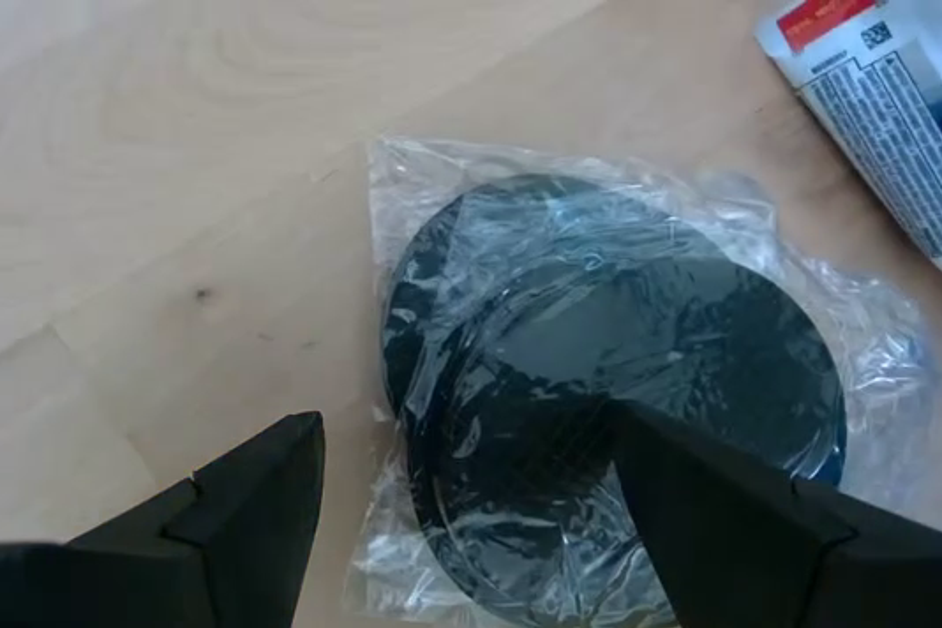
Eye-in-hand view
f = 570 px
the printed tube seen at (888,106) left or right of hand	right
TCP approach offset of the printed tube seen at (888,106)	0.06 m
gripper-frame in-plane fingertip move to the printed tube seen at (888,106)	right by 0.11 m; up by 0.06 m
